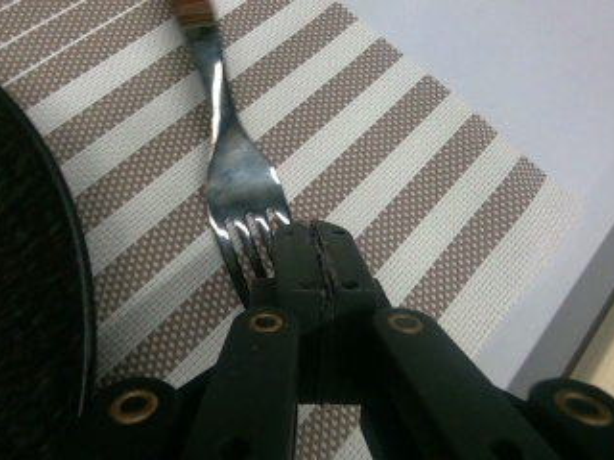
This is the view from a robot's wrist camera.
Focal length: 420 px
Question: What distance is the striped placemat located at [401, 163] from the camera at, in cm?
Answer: 14.6 centimetres

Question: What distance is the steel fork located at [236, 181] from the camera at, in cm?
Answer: 11.8 centimetres

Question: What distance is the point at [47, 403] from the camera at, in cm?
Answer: 8.2 centimetres

